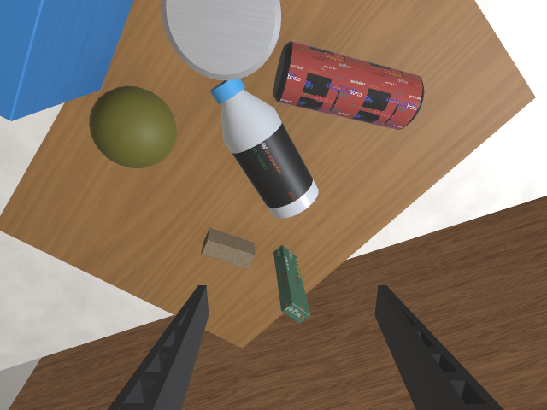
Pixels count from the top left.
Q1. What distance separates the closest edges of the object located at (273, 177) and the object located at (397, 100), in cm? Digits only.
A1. 0.6

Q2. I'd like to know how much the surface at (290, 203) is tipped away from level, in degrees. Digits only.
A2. 4

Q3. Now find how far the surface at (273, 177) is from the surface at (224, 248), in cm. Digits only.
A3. 12.4

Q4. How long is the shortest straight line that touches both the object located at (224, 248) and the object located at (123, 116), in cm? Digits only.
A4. 10.9

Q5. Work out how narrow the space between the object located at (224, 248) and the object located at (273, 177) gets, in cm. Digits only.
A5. 6.5

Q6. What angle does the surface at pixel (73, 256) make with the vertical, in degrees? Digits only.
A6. 90

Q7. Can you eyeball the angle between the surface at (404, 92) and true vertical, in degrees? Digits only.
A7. 68

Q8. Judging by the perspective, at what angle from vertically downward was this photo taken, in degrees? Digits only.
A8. 29

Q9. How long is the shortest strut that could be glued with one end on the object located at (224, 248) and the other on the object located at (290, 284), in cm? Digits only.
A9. 2.9

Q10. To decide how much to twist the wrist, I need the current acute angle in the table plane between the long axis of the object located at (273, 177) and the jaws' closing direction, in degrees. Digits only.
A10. 61

